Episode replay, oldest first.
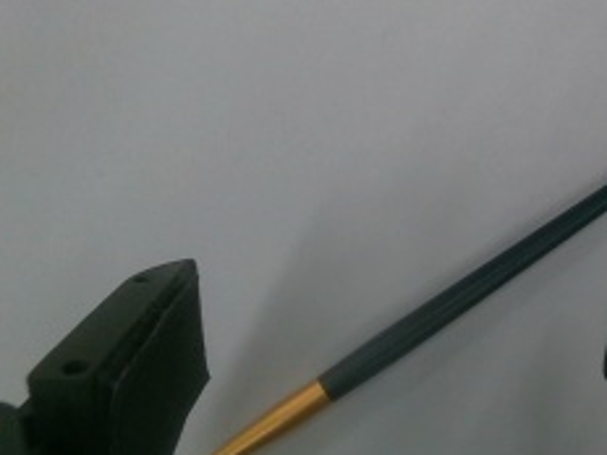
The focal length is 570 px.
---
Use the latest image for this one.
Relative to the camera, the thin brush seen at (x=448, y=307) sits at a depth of 5.7 inches.
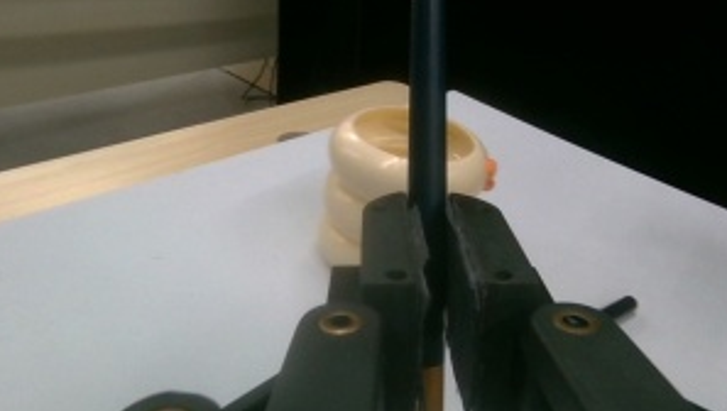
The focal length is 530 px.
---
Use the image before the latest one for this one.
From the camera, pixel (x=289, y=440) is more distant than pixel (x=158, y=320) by 2.5 inches.
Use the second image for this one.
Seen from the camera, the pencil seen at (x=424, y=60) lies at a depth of 3.5 inches.
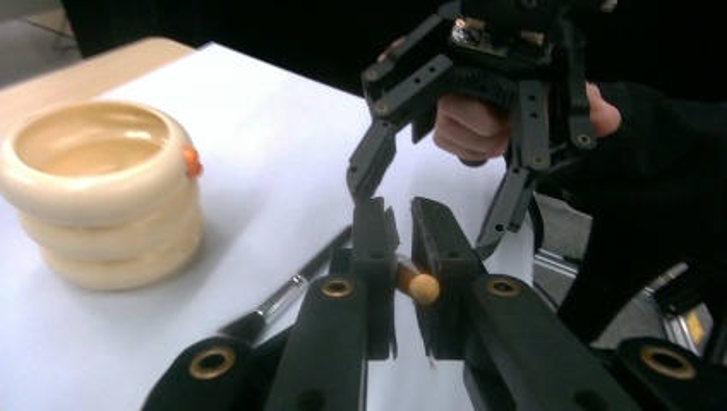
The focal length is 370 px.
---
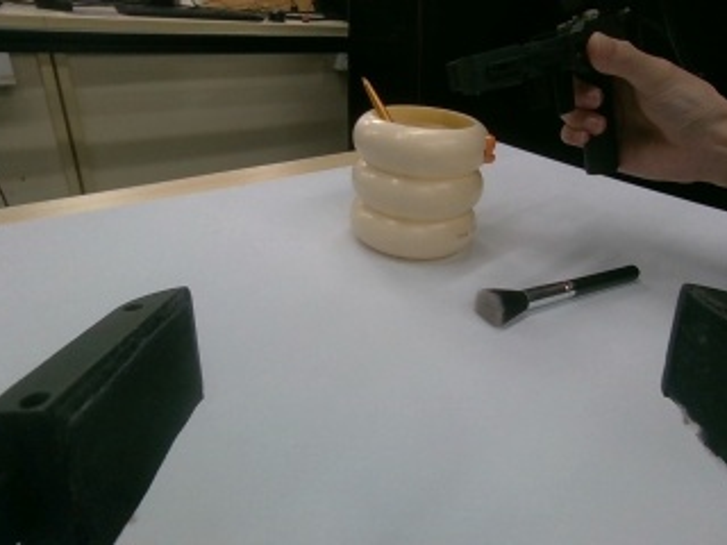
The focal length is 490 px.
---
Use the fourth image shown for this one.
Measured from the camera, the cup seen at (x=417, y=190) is 13.6 inches away.
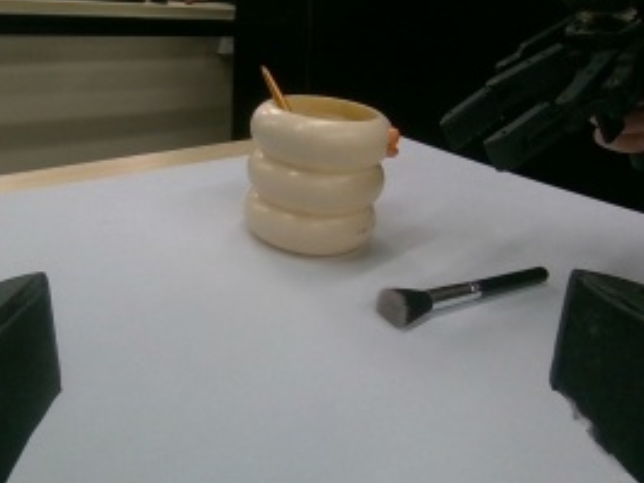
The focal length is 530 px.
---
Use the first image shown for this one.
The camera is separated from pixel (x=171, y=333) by 3.3 inches.
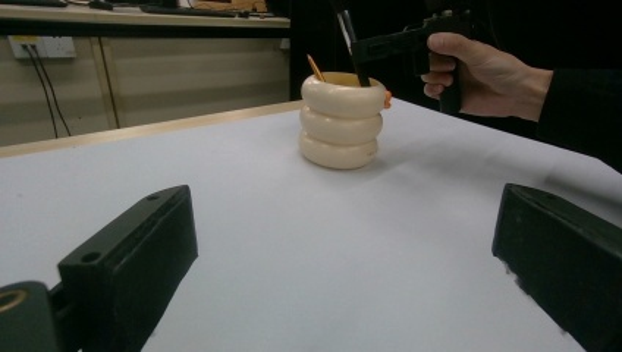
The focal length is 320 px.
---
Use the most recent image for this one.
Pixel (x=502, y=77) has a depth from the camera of 13.3 inches.
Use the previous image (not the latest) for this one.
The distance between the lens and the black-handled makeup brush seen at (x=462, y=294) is 14.0 inches.
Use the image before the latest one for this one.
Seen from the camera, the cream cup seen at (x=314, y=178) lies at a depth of 14.2 inches.
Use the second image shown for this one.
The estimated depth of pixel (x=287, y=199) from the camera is 16.9 inches.
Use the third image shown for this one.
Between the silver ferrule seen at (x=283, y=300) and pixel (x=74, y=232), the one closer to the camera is pixel (x=74, y=232).
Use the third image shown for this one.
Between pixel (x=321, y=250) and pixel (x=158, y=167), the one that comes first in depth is pixel (x=158, y=167).
